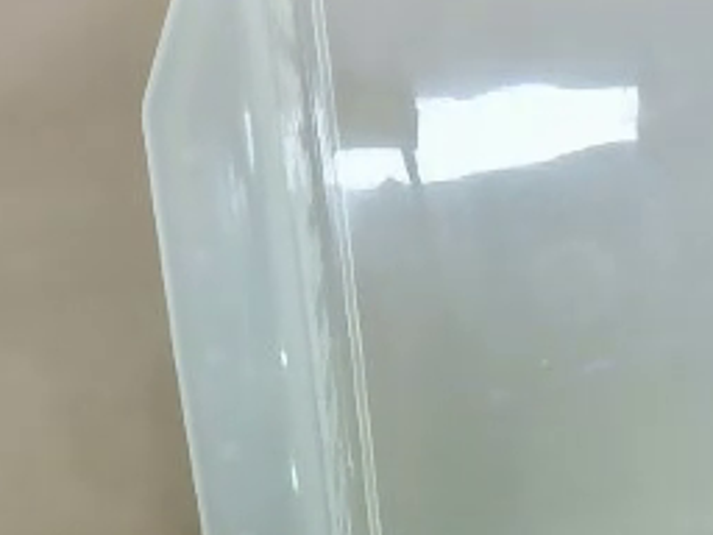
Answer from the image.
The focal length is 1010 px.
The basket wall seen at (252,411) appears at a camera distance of 9.8 centimeters.
